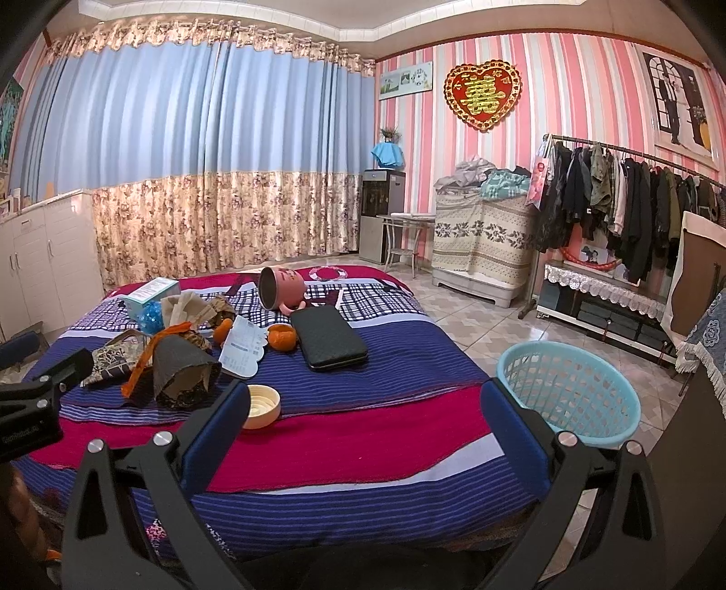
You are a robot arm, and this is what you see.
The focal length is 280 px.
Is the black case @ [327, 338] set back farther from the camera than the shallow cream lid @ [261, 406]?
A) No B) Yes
B
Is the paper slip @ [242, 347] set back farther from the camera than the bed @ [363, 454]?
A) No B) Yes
B
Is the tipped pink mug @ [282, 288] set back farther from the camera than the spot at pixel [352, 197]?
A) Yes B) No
B
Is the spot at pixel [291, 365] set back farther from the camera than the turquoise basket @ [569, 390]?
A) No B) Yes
A
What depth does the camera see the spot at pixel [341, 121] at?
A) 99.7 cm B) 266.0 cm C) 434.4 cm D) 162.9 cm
B
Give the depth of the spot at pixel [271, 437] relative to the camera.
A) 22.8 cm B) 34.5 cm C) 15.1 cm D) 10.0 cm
A
